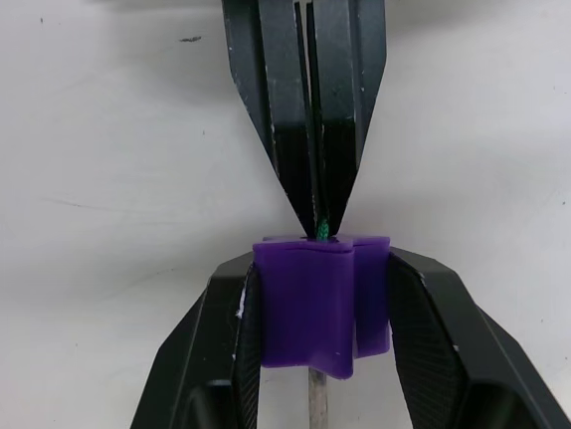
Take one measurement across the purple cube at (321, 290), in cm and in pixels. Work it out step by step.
Physical size ≈ 2.9 cm
Edges: (321, 241), (321, 371)
Size in the image = 371 - 241 = 130 px
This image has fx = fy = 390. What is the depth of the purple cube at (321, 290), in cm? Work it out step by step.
Depth = focal length · physical size / size in the image = 390 · 2.9 / 130 = 8.7 cm
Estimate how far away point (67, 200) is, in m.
0.102
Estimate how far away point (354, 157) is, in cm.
8.4
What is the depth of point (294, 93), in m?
0.077
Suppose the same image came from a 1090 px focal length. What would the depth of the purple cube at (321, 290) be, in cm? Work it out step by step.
Depth = focal length · physical size / size in the image = 1090 · 2.9 / 130 = 24.3 cm
